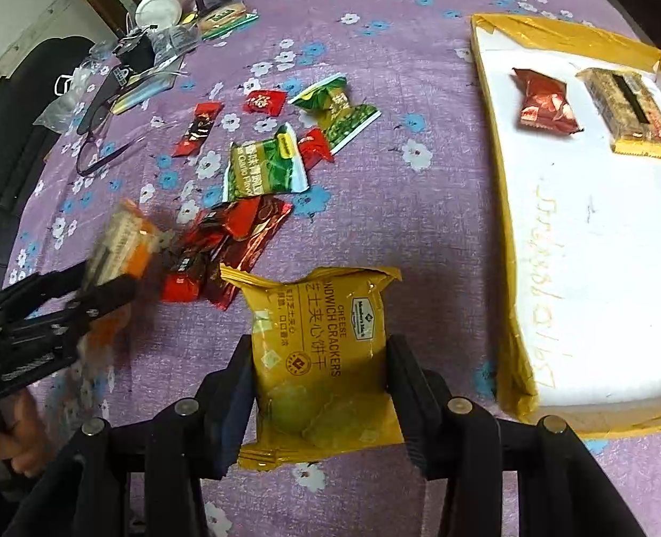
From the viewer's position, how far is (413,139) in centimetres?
22.6

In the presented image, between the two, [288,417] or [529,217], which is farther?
[529,217]

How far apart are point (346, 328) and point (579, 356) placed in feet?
0.496

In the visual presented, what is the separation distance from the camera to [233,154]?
224 mm

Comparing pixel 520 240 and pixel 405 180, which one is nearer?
pixel 520 240

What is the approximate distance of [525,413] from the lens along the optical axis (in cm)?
11.8

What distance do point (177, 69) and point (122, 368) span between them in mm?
371

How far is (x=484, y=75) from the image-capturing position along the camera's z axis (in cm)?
18.4

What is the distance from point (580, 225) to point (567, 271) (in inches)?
1.40

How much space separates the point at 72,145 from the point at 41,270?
0.211 m

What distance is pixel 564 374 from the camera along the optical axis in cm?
14.8

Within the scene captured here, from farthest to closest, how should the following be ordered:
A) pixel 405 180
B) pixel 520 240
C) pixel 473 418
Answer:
pixel 405 180 > pixel 520 240 > pixel 473 418

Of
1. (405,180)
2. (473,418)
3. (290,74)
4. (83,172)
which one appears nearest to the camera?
(473,418)

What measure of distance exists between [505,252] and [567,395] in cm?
9.6

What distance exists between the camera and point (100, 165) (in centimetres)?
29.6

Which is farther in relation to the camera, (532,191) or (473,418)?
(532,191)

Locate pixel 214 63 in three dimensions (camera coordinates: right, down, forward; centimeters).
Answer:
(-14.1, -25.0, 32.6)

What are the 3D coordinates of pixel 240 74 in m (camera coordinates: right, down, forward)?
(-0.093, -0.201, 0.288)

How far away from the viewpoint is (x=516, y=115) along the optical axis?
20.6cm

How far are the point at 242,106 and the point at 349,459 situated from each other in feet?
0.997

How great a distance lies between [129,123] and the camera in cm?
33.7

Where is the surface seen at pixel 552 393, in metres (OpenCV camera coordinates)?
(0.127, 0.073, 0.147)

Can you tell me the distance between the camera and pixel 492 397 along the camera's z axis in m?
0.159
